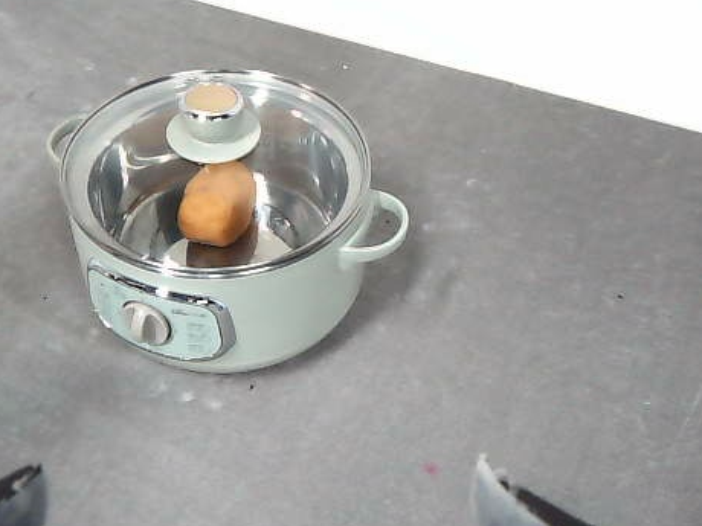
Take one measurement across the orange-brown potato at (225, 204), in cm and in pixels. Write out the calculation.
Physical size ≈ 6.2 cm
Endpoints: (182, 197), (254, 209)
Size in pixels = √((254 - 182)² + (209 - 197)²) = 73 px
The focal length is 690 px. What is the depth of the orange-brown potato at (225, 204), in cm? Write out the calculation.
Depth = focal length × physical size / size in pixels = 690 × 6.2 / 73 = 58.6 cm
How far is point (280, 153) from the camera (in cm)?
59.7
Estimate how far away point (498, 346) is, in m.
0.593
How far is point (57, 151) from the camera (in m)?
0.592
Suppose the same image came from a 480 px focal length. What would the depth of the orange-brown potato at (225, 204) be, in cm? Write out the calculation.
Depth = focal length × physical size / size in pixels = 480 × 6.2 / 73 = 40.8 cm
